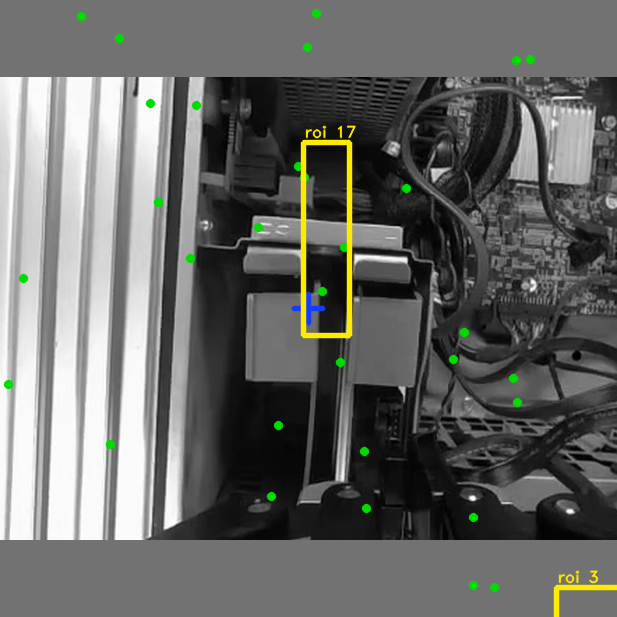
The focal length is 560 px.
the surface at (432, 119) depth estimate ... 27.4 centimeters
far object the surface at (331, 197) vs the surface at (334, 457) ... the surface at (331, 197)
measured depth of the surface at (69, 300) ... 31.6 centimeters
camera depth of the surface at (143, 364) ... 31.9 centimeters
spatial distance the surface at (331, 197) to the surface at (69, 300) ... 17.4 centimeters
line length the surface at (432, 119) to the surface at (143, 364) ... 20.6 centimeters
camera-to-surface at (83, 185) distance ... 31.2 centimeters
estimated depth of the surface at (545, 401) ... 30.7 centimeters
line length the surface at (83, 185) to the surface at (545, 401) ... 28.6 centimeters
